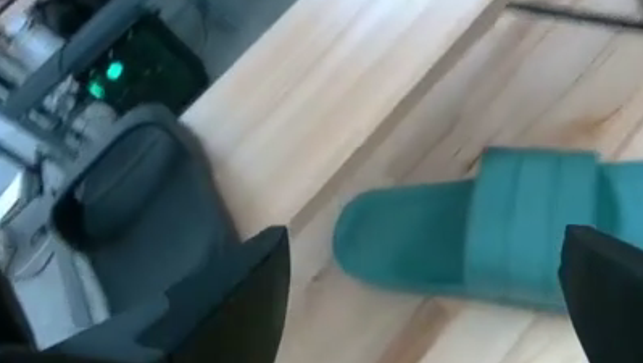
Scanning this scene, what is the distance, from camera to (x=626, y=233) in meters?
0.302

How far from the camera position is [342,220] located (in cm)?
43.5

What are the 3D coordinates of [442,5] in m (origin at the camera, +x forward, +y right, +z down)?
(0.329, 0.079, -0.114)

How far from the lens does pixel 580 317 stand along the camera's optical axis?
91mm

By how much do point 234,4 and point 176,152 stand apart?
3.246 metres

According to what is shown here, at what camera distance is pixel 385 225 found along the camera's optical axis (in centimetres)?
41.2

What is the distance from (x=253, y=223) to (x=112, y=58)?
2716 millimetres

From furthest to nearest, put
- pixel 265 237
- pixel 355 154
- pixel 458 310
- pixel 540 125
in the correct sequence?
pixel 540 125
pixel 458 310
pixel 355 154
pixel 265 237

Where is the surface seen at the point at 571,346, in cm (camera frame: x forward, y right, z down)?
(30.6, 15.2, 10.0)

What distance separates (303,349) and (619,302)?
0.371m

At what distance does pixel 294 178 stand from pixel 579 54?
28.9 cm

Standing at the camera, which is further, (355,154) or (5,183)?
(5,183)

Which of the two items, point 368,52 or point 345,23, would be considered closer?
point 368,52

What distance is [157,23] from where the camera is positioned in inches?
109.45

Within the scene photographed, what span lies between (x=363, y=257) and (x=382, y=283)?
2.6 cm

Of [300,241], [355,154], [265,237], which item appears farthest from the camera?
[300,241]

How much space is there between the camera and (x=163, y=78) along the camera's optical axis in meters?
2.843

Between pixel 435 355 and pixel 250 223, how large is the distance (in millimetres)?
159

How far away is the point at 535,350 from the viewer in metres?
0.318

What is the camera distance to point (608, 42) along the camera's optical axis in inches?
16.46

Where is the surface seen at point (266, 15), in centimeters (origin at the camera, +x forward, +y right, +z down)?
(301.4, -30.8, -95.6)

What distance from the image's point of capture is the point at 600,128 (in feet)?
1.237

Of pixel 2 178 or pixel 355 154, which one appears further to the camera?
pixel 2 178
